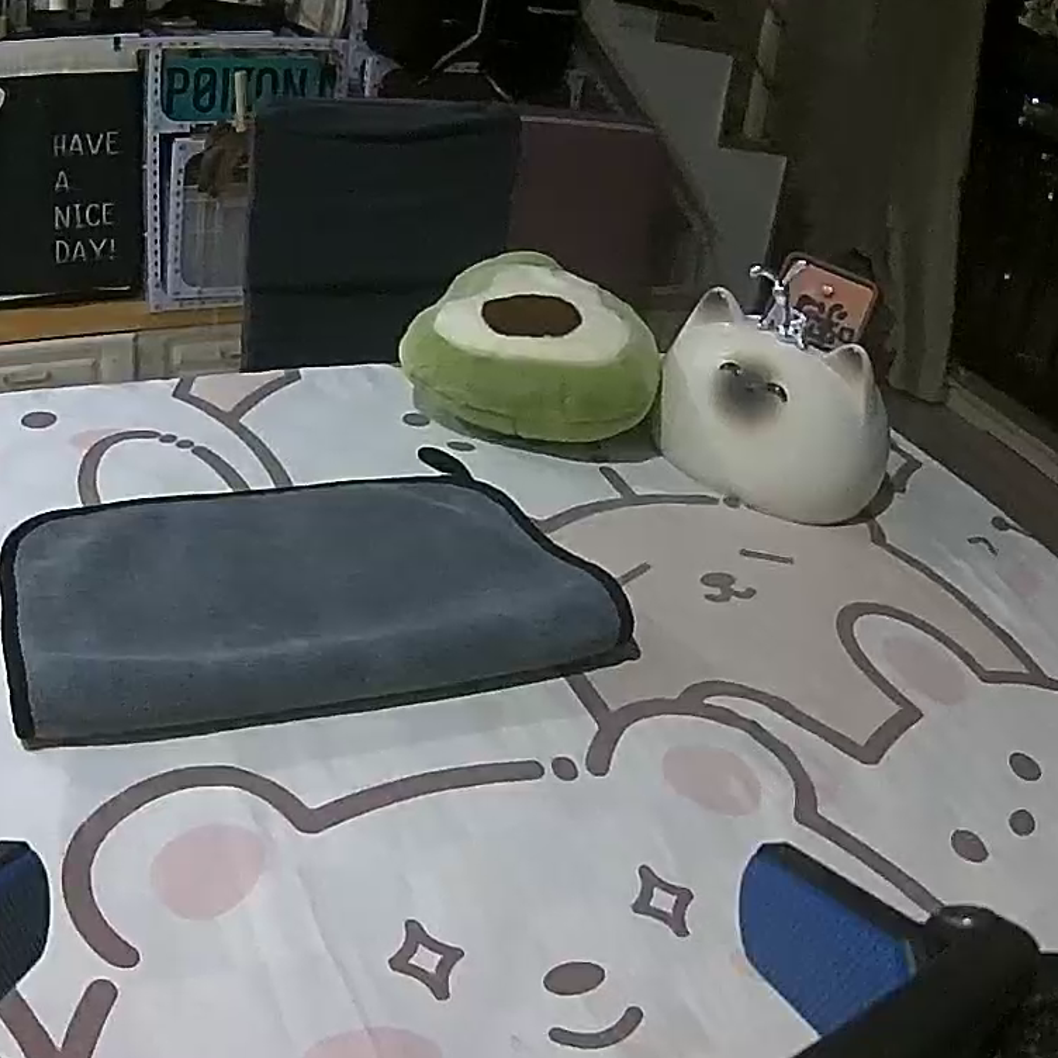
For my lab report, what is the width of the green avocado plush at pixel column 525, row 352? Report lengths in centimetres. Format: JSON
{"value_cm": 17.1}
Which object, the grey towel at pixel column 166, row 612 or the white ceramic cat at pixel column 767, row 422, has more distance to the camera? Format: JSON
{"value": "white ceramic cat"}
